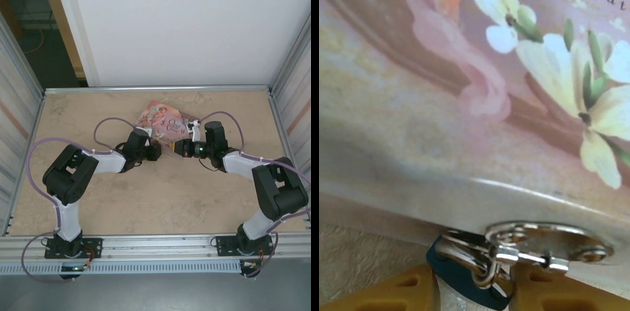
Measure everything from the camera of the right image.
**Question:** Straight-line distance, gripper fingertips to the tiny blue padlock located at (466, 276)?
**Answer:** 0.009 meters

